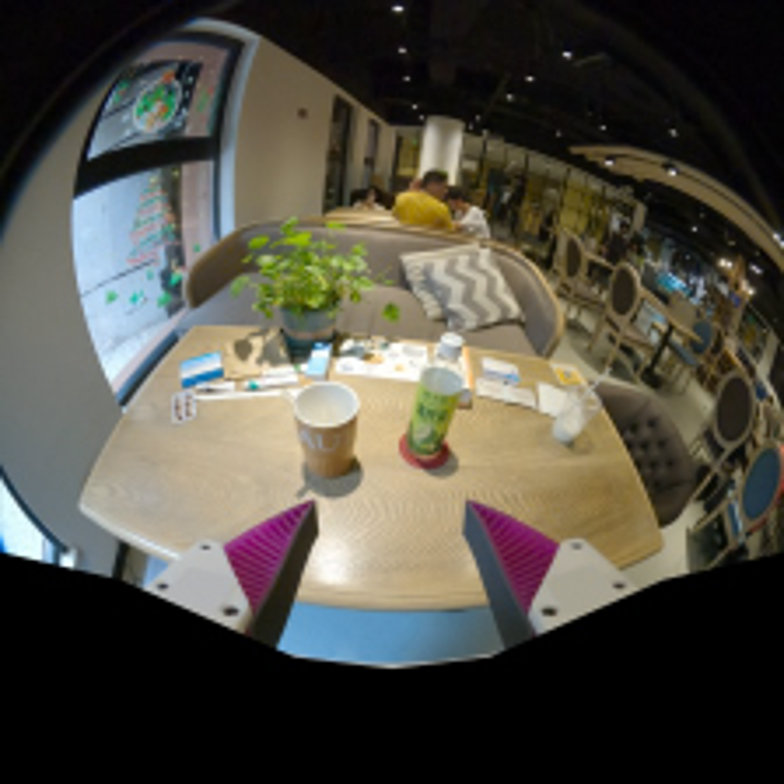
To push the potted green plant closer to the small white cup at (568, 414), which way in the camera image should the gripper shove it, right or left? right
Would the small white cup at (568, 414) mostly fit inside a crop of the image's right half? yes
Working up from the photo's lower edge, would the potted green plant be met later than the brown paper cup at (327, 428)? yes
